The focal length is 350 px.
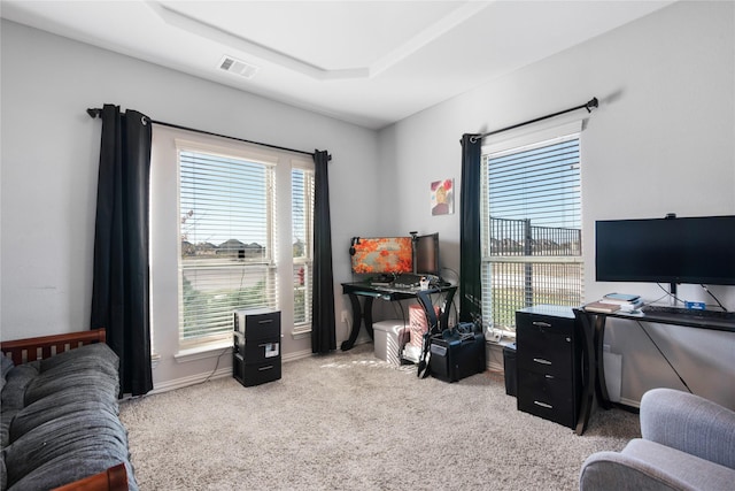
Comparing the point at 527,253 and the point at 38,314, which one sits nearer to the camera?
the point at 38,314

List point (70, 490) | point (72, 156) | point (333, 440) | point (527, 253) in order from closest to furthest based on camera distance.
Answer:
point (70, 490)
point (333, 440)
point (72, 156)
point (527, 253)

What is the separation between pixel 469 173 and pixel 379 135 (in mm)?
1602

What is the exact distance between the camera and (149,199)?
9.28 ft

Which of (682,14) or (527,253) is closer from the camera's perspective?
(682,14)

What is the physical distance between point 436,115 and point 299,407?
3.10 meters

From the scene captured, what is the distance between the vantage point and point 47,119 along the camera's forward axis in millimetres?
2459

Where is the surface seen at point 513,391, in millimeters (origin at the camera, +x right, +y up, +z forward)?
(1108, -1103, 2670)

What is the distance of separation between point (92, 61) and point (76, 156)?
74 centimetres

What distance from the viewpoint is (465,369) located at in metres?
3.06

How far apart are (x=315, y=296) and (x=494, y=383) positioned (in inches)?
75.3

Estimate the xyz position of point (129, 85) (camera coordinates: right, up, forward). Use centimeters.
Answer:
(-188, 126, 278)

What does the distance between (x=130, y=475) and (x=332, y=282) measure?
2.75 metres

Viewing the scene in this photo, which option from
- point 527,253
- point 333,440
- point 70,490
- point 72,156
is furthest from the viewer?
point 527,253

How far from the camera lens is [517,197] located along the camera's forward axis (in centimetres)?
317

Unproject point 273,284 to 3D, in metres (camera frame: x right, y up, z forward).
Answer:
(-0.95, -0.40, 3.60)

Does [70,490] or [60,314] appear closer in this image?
[70,490]

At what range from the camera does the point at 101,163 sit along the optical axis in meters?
2.57

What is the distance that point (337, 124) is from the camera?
411 cm

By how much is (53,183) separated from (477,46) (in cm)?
323

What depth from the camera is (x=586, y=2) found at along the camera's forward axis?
7.32 ft

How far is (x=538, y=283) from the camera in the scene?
3.04 m

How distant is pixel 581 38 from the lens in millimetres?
2623
